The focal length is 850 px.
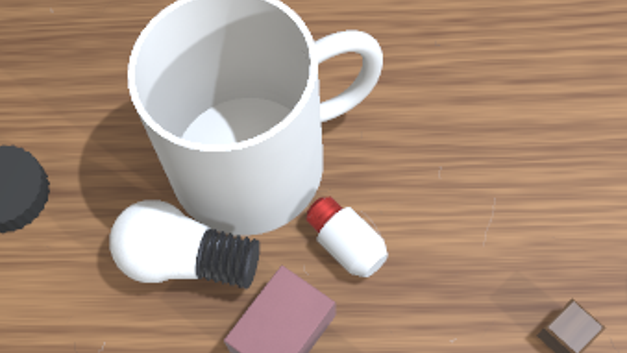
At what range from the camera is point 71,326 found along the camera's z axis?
429mm

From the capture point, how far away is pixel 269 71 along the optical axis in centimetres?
44.4

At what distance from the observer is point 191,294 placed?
434mm

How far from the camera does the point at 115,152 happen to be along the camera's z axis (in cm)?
46.9

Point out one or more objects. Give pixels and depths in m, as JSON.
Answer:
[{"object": "mug", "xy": [237, 95], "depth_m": 0.472}, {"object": "block", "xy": [282, 326], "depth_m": 0.400}, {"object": "cap", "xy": [2, 189], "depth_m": 0.447}, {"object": "bulb", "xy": [178, 248], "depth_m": 0.407}, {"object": "plug", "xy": [346, 237], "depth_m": 0.419}]

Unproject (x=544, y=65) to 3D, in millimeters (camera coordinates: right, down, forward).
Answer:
(128, -62, 482)

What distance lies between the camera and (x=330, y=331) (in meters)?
0.423

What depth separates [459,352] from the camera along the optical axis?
41.7 centimetres

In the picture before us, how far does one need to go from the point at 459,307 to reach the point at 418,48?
15.2 cm

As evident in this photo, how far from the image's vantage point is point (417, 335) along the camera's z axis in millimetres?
421

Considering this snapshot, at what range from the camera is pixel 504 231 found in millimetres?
442

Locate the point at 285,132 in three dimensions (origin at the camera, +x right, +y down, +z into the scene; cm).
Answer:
(-1.2, -1.9, 36.2)
